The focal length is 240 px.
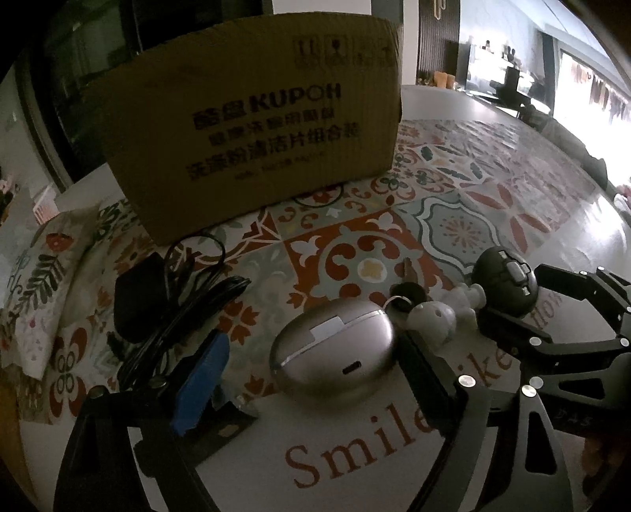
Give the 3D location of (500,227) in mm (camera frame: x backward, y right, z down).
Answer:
(-173, 174, -37)

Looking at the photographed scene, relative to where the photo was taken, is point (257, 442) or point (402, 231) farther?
point (402, 231)

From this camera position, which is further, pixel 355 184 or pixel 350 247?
pixel 355 184

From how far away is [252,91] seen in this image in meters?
0.117

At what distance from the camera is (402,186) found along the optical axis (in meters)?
0.206

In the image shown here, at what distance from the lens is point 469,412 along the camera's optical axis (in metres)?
0.051

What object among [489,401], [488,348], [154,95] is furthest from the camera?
[488,348]

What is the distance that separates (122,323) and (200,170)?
0.113 m

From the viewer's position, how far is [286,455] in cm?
9.3

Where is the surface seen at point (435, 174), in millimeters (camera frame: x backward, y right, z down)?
(-222, 131, -100)

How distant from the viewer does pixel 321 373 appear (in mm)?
94

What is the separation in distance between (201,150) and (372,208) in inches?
5.43

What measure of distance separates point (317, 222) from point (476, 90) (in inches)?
145.29

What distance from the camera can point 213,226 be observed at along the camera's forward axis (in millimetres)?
190

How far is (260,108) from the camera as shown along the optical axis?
0.423ft

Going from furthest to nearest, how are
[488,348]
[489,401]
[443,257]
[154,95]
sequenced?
[443,257], [488,348], [154,95], [489,401]

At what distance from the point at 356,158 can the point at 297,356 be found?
16.5 cm

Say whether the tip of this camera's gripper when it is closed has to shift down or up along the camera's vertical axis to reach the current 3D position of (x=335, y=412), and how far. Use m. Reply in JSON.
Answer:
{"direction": "down", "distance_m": 0.038}

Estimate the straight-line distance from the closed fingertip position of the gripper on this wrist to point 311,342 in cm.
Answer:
3.0

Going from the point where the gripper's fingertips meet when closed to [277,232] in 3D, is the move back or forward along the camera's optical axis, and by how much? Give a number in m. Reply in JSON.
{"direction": "forward", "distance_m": 0.051}

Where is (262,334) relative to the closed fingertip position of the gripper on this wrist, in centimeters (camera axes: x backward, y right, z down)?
(-0.4, -2.9, 0.4)

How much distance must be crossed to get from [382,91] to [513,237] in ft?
0.561

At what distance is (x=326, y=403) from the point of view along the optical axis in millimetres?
94

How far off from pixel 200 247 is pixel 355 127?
156mm

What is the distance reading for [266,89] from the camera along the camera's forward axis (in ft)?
0.392

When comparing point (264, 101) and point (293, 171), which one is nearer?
point (264, 101)

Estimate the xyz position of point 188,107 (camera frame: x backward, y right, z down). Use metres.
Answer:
(-0.108, -0.074, -0.096)
